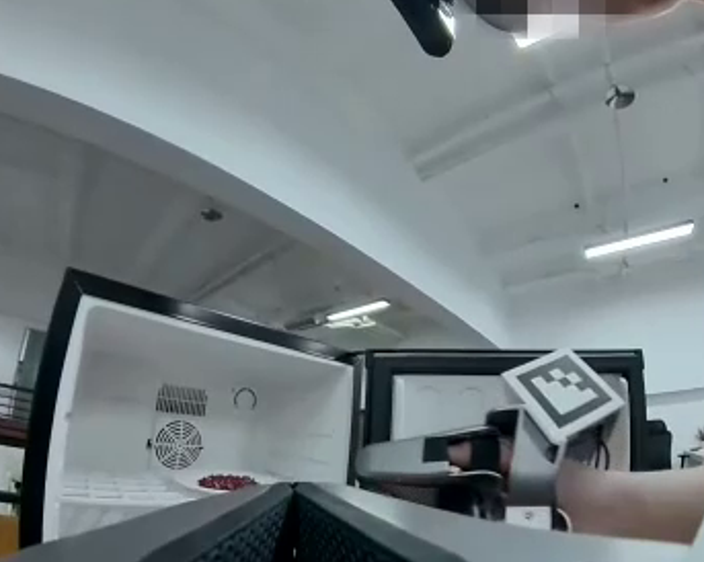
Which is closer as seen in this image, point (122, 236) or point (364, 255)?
point (364, 255)

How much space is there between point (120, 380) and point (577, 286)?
5.576m

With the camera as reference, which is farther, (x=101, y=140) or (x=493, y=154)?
(x=493, y=154)

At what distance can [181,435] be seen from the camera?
407 millimetres

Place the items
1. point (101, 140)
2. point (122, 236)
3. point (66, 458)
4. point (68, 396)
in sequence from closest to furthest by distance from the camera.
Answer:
point (68, 396)
point (66, 458)
point (101, 140)
point (122, 236)

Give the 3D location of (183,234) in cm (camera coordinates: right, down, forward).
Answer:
(-181.3, -55.8, 310.0)

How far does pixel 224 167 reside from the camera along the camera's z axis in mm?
1376

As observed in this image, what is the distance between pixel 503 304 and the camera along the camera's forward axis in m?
4.680

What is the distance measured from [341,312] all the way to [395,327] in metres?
1.043

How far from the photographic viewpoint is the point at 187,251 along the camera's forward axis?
3.372 metres

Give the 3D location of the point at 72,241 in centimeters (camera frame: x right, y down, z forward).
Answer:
(-329.3, -62.5, 285.8)

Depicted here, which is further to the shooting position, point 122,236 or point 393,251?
point 122,236

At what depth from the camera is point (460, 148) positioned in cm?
288.6

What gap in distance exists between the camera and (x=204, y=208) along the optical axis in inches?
109.63

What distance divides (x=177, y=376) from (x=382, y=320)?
4.886 meters

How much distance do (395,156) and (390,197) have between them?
0.550 meters

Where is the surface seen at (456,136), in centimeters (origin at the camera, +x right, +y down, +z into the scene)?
(98.8, -135.0, 284.2)

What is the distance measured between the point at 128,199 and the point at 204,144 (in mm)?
1901

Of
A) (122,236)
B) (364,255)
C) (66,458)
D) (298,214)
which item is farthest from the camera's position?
(122,236)

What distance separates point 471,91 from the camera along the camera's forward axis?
2515mm

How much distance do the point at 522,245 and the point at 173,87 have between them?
4.325 meters

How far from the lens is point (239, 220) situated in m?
2.985

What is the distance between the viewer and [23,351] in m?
3.056
